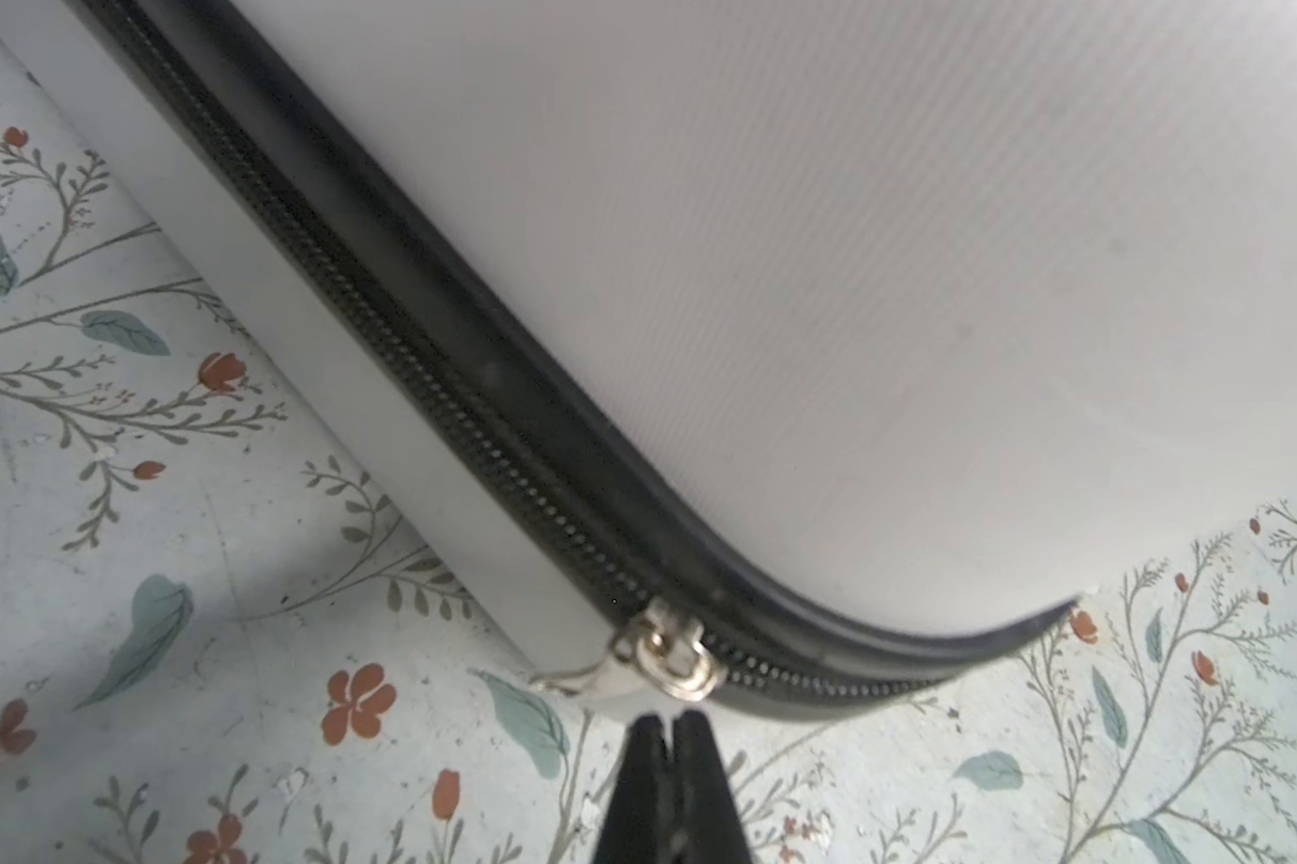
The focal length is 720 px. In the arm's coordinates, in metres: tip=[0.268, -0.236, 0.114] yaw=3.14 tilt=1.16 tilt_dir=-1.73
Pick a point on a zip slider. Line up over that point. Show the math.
Zip slider: at (654, 651)
Going straight down, the gripper lands at: (514, 843)
Offset right in the image ~ -0.004 m
Offset up in the image ~ 0.009 m
Image right, in the arm's axes = (cos(yaw), sin(yaw)) = (cos(3.14), sin(3.14)) = (-1.000, 0.002)
Image up, in the arm's axes = (-sin(yaw), cos(yaw)) = (-0.002, -1.000)
Move = offset right * image right + offset up * image up = -0.004 * (-1.000, 0.002) + 0.009 * (-0.002, -1.000) = (0.004, -0.009) m
New position = tip + move = (0.268, -0.236) + (0.004, -0.009) = (0.272, -0.245) m
Distance to move = sqrt(0.004**2 + (-0.009)**2) = 0.010 m
Already lined up (within 0.02 m)? 0.010 < 0.02, so yes
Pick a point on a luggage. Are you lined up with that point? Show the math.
Luggage: at (853, 143)
Going straight down, the gripper lands at: (514, 843)
Offset right in the image ~ -0.010 m, ignoring height (the point only appears right of the landing spot because of the viewpoint)
Offset up in the image ~ 0.026 m
Image right, in the arm's axes = (cos(yaw), sin(yaw)) = (cos(3.14), sin(3.14)) = (-1.000, 0.002)
Image up, in the arm's axes = (-sin(yaw), cos(yaw)) = (-0.002, -1.000)
Move = offset right * image right + offset up * image up = -0.010 * (-1.000, 0.002) + 0.026 * (-0.002, -1.000) = (0.010, -0.026) m
New position = tip + move = (0.268, -0.236) + (0.010, -0.026) = (0.278, -0.262) m
Distance to move = sqrt(0.010**2 + (-0.026)**2) = 0.028 m
Lined up (within 0.02 m)? 0.028 >= 0.02, so no
